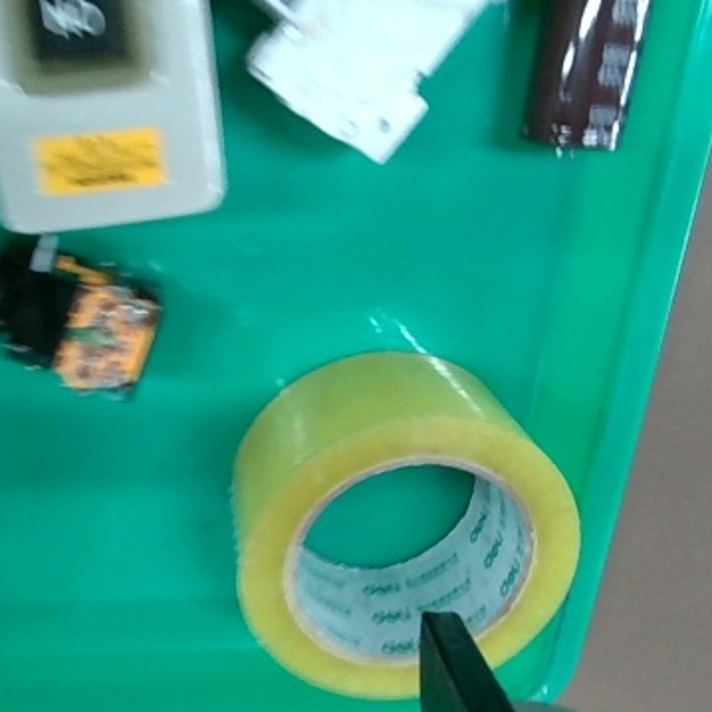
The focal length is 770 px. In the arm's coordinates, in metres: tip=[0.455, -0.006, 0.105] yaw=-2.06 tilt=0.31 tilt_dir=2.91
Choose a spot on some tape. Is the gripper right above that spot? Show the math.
Tape: at (296, 469)
Where the gripper would land: (189, 396)
Offset right in the picture ≈ 0.031 m
Offset up in the picture ≈ -0.004 m
Picture right, in the arm's axes = (cos(yaw), sin(yaw)) = (cos(-2.06), sin(-2.06)) = (-0.470, -0.883)
Picture up, in the arm's axes = (-sin(yaw), cos(yaw)) = (0.883, -0.470)
Move = offset right · picture right + offset up · picture up = 0.031 · (-0.470, -0.883) + (-0.004) · (0.883, -0.470) = (-0.018, -0.025) m
Target = tip + move = (0.455, -0.006) + (-0.018, -0.025) = (0.437, -0.031) m
Length of the move = √((-0.018)² + (-0.025)²) = 0.031 m
Lined up (within 0.02 m)? 0.031 ≥ 0.02, so no
